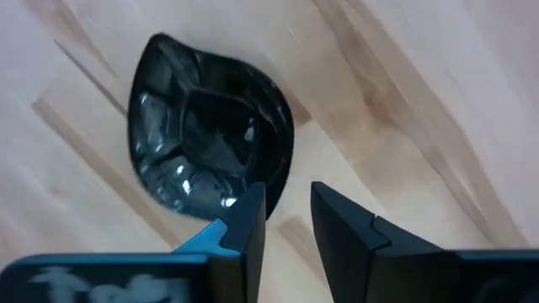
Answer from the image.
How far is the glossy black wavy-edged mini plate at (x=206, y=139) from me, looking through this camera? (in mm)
Approximately 154 mm.
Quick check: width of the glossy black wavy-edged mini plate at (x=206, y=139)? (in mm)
About 89 mm, judging by the image.
